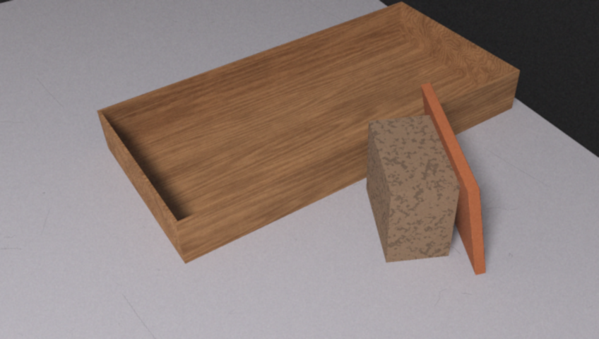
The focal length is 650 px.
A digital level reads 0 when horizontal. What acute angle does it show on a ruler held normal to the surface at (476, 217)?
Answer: 0°
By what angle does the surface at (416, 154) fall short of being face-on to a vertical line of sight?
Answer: 0°
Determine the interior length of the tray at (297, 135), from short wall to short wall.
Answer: 14.7 inches
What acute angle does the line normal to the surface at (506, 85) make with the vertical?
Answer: 90°
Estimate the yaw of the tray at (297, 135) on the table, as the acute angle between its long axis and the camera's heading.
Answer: 60°
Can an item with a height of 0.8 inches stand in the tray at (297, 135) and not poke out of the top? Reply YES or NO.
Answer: YES
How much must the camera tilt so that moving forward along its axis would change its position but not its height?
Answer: 41°
